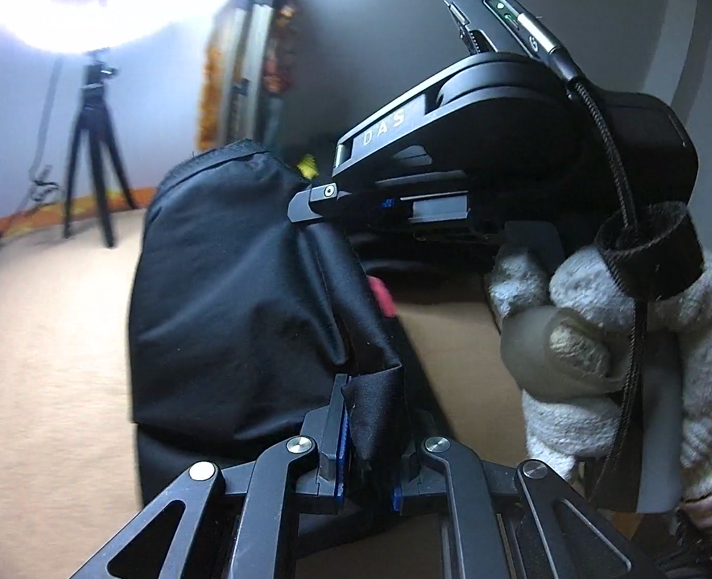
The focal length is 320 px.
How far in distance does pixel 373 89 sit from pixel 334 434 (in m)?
0.44

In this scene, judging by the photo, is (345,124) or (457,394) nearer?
(457,394)

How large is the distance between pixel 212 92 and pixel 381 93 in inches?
9.09

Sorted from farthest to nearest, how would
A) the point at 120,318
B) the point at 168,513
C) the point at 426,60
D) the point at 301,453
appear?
the point at 426,60 > the point at 120,318 > the point at 301,453 > the point at 168,513

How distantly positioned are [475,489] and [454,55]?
21.04 inches

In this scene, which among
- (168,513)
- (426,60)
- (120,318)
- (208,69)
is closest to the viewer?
(168,513)

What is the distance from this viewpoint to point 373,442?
0.260 feet

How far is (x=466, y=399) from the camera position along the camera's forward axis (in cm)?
22.3

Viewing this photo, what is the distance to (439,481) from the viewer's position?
0.07m

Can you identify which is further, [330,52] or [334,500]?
[330,52]

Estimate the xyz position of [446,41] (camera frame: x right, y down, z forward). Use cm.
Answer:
(13.3, -38.0, 35.7)

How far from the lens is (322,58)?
1.078ft

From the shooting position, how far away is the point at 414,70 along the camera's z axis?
0.38 meters

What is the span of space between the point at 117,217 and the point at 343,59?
1.116ft

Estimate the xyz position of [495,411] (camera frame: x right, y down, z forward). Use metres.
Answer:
(0.110, 0.096, 0.220)

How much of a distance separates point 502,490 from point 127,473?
0.599 ft

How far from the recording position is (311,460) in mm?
72

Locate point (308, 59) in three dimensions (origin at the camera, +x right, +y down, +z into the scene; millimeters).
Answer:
(-62, -292, 320)

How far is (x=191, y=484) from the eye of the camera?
0.185 feet

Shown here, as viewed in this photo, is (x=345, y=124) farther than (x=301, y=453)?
Yes

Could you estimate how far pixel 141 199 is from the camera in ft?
1.00

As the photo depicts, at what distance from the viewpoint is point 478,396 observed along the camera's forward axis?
0.746 feet

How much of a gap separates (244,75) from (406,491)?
0.37 m
